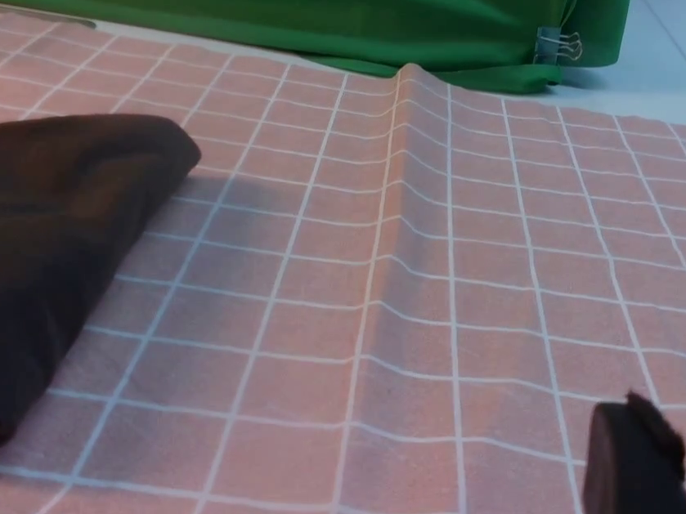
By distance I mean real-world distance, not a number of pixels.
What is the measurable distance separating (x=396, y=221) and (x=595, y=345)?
0.141 meters

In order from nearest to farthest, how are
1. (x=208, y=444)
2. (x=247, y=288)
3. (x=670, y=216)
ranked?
(x=208, y=444) → (x=247, y=288) → (x=670, y=216)

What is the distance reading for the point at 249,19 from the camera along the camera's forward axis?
665 mm

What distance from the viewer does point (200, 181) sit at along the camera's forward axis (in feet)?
1.520

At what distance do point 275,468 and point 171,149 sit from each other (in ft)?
0.690

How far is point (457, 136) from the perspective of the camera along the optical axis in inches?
21.75

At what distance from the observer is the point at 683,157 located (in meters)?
0.568

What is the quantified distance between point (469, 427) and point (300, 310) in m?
0.105

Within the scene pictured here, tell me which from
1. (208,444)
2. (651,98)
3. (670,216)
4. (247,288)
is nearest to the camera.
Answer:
(208,444)

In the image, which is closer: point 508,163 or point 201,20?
point 508,163

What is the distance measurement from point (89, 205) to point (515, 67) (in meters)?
0.425

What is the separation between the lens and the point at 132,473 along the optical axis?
0.286m

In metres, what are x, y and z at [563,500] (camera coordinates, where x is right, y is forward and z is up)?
(0.088, 0.289, -0.097)

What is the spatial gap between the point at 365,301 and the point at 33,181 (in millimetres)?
173

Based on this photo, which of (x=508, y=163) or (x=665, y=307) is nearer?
(x=665, y=307)

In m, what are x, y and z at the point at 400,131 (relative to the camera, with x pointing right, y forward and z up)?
(0.041, 0.535, 0.091)

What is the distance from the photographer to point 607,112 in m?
0.626

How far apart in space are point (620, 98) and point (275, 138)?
331 mm

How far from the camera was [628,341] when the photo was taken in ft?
1.223

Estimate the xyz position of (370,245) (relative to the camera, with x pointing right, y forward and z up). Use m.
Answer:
(0.016, 0.425, 0.007)

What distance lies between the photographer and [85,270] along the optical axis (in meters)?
0.340

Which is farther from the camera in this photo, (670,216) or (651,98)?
(651,98)

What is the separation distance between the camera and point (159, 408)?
313mm
